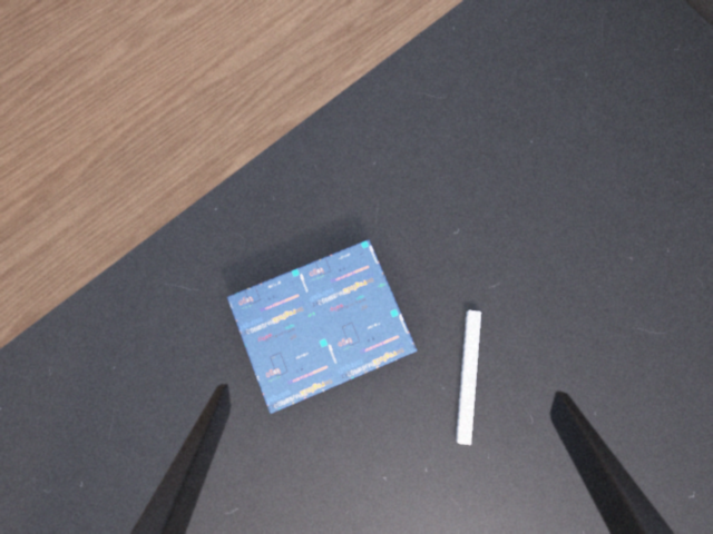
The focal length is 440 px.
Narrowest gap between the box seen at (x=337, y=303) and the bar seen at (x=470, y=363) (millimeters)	43
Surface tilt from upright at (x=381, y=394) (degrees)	90
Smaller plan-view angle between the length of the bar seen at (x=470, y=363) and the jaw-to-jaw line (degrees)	84
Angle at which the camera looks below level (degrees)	80
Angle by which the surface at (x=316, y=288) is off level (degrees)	0
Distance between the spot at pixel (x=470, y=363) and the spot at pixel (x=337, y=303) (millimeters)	122
